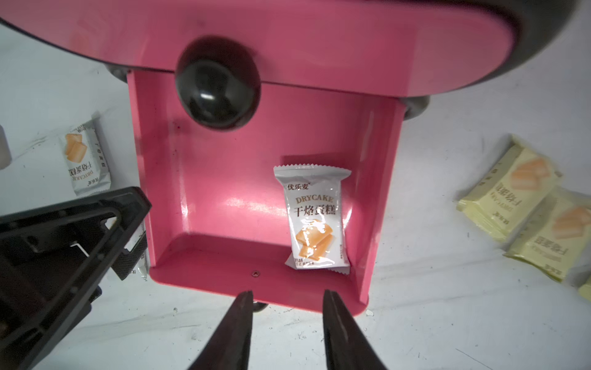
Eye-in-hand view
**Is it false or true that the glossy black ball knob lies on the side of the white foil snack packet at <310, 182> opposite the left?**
False

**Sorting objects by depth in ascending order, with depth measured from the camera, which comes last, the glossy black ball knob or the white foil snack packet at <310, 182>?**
The white foil snack packet

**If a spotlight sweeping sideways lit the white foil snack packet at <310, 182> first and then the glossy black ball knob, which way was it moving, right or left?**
Left

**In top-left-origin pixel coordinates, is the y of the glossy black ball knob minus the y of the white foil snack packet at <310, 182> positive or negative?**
Negative

